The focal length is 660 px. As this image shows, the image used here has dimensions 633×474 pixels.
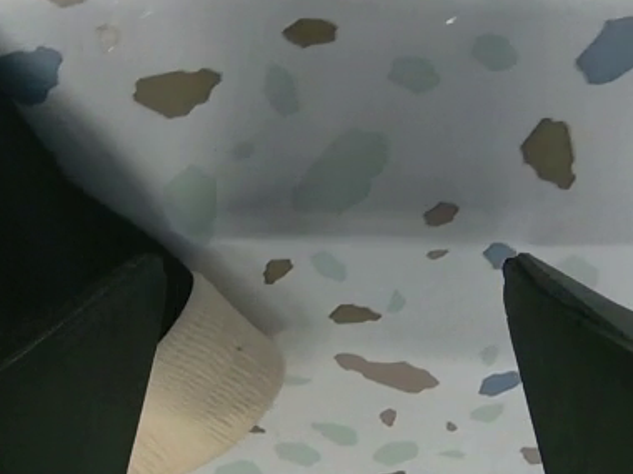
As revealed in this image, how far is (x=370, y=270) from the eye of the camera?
0.167m

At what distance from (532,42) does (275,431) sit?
145mm

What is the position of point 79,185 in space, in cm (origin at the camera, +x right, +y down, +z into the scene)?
(-5.6, -1.2, 15.5)

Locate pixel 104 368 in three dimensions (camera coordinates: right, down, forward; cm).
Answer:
(-3.5, 2.2, 11.2)

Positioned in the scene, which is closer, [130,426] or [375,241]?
[130,426]

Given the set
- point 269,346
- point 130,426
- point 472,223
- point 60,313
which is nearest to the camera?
point 60,313

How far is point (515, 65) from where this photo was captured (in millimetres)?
129

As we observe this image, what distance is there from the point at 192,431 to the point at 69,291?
47 mm

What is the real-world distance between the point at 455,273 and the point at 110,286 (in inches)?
3.38

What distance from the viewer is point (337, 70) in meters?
0.132

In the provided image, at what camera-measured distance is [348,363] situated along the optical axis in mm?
191

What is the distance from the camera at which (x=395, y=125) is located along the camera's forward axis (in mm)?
140

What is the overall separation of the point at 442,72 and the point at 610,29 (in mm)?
33

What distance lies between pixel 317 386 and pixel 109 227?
79mm

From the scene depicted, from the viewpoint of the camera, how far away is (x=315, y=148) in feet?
0.475

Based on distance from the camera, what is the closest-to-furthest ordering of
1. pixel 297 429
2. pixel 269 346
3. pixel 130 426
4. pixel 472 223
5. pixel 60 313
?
pixel 60 313, pixel 130 426, pixel 472 223, pixel 269 346, pixel 297 429

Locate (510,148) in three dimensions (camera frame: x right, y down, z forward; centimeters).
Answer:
(4.3, -1.9, 14.2)

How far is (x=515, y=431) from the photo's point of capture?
20.9cm

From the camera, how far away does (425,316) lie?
177 millimetres

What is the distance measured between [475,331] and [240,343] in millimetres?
63

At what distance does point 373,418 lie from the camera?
207mm

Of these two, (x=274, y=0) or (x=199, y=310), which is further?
(x=199, y=310)

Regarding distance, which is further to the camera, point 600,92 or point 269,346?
point 269,346
